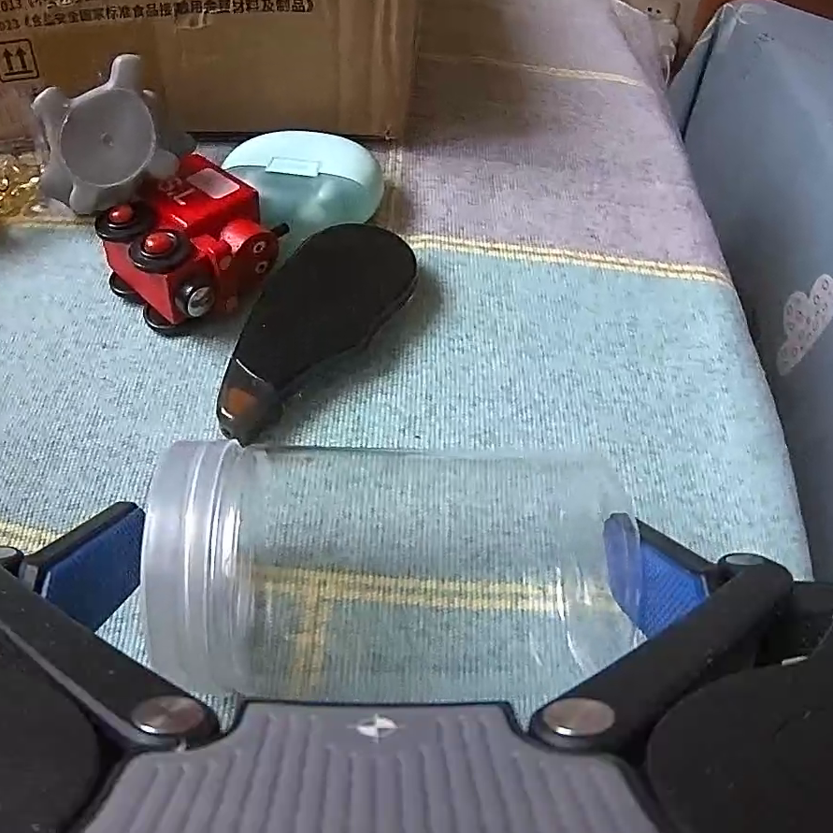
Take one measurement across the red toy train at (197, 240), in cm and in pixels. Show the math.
Real size: about 5.6 cm
Edges: (117, 295), (258, 200)
Size in pixels = sqrt((258 - 117)^2 + (295 - 200)^2) = 170 px
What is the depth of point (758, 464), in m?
0.187
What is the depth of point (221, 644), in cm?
11.6
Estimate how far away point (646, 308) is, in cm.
22.7
